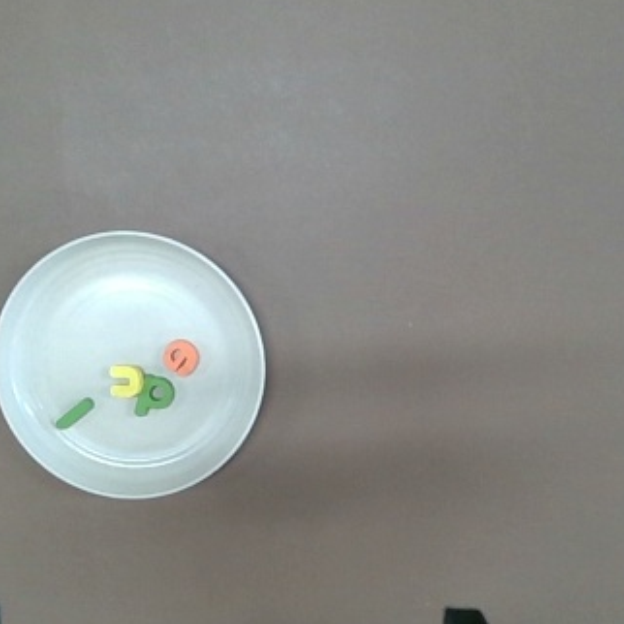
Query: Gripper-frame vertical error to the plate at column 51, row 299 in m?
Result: up 0.051
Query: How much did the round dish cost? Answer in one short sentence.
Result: I can't tell its price from a photo.
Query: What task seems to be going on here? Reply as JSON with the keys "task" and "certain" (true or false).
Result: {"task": "placing small colorful letter-shaped pieces on a plate or picking them up from it", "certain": false}
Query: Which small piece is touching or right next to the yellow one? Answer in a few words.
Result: The green piece with a round hole.
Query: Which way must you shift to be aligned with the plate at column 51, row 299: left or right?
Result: left
